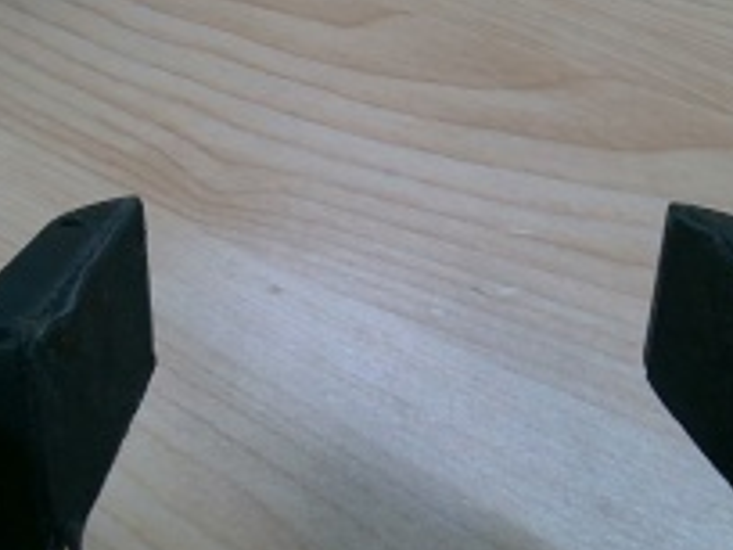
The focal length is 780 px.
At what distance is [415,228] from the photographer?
165 mm

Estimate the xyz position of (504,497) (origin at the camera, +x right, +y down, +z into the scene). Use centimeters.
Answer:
(2.3, 3.7, 13.5)

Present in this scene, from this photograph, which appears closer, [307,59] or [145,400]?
[145,400]

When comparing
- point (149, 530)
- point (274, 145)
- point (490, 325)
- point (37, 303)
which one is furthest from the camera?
point (274, 145)

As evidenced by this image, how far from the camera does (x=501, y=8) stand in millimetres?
205

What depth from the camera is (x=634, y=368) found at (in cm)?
14.8

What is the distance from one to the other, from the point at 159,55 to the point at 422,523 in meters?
0.13

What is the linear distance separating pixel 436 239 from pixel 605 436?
0.05 meters

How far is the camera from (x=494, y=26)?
0.658 feet

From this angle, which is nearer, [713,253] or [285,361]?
[713,253]

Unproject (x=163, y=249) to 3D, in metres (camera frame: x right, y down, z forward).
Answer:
(-0.042, -0.005, 0.161)

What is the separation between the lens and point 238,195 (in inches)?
6.64

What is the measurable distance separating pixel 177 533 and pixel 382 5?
141 mm

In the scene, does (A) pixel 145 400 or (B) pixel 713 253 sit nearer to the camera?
(B) pixel 713 253

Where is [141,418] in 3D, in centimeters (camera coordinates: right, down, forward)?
(-4.0, 2.6, 14.1)

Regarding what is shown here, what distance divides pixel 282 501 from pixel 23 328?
2.94 inches

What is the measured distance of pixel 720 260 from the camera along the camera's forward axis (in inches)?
3.48

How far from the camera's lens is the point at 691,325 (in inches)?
3.70

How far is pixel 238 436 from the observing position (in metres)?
0.14

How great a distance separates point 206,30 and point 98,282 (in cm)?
13.3

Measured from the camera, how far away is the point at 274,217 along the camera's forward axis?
166 millimetres

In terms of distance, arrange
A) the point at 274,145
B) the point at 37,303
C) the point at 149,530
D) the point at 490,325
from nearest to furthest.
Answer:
the point at 37,303 → the point at 149,530 → the point at 490,325 → the point at 274,145

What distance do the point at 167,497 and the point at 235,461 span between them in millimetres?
13
